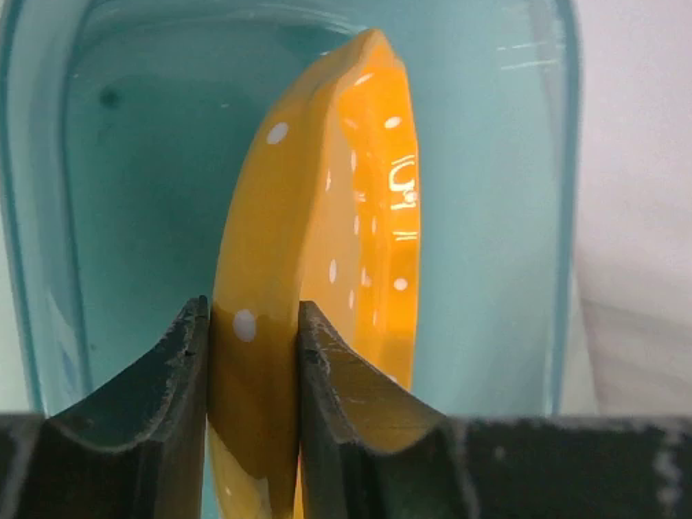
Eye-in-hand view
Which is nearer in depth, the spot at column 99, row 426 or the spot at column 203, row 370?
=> The spot at column 99, row 426.
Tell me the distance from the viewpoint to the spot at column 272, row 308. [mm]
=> 121 millimetres.
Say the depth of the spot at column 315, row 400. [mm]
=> 90 millimetres.
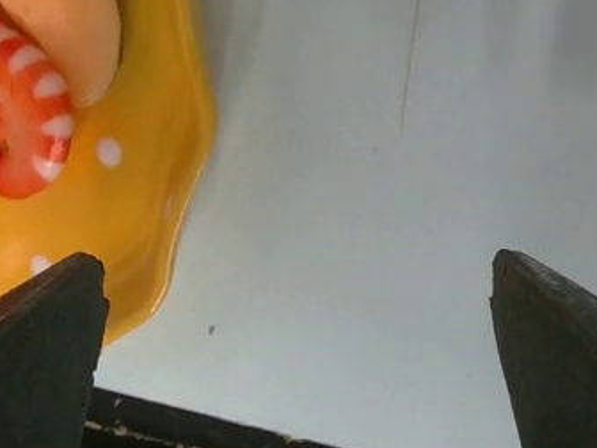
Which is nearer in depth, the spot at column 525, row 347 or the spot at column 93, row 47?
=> The spot at column 525, row 347.
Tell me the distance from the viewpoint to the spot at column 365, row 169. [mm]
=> 195 millimetres.
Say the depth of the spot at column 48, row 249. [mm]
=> 226 millimetres.
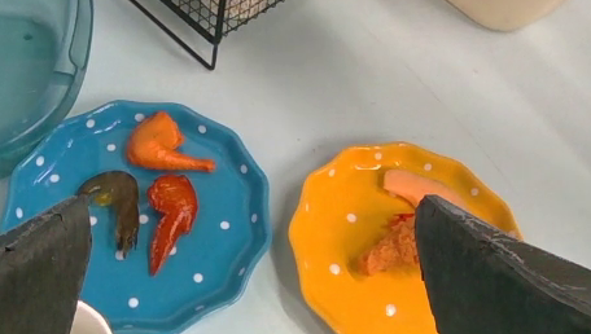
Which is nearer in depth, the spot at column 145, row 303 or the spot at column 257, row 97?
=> The spot at column 145, row 303.
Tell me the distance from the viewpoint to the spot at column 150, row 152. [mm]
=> 434 millimetres.
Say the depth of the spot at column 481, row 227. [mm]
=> 118 millimetres.
